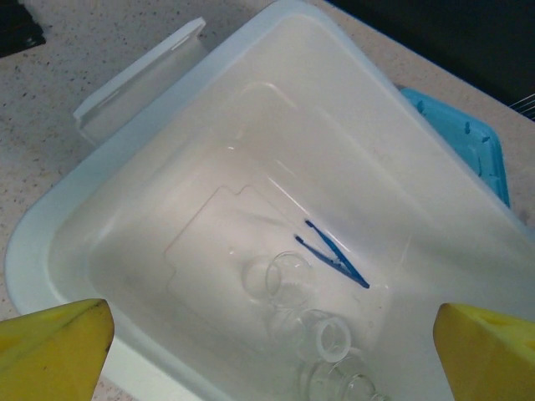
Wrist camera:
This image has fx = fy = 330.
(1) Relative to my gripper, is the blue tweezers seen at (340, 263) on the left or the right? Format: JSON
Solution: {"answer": "right"}
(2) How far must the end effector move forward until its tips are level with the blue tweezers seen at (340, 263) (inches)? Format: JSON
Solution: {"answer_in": 9}
